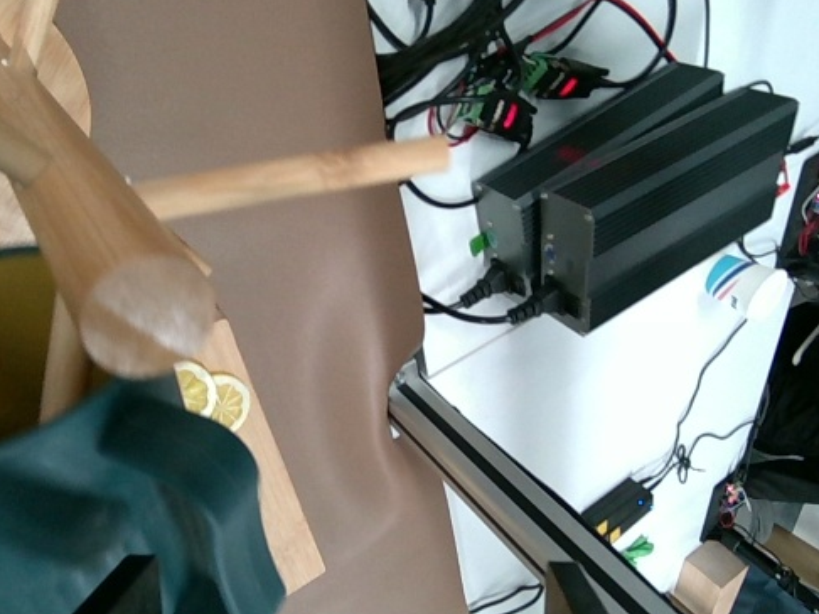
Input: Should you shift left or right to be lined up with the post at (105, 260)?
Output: left
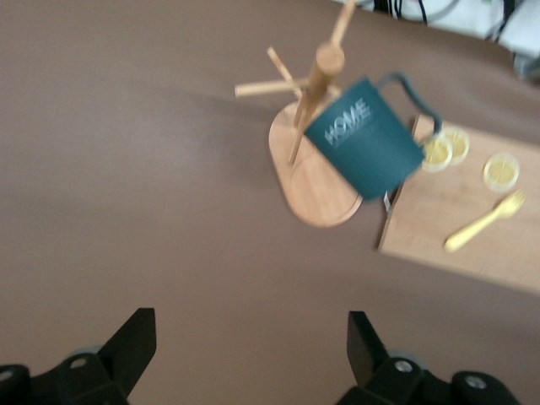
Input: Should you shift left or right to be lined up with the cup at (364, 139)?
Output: right
